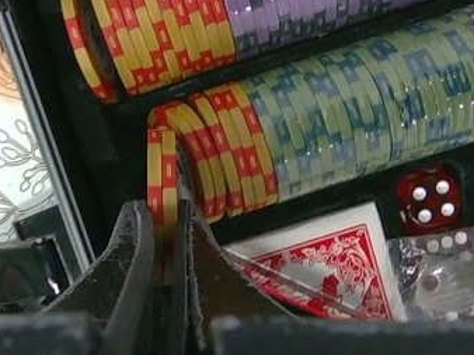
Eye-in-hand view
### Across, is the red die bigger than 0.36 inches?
Yes.

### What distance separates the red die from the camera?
Measured from the camera, the red die is 6.9 inches away.

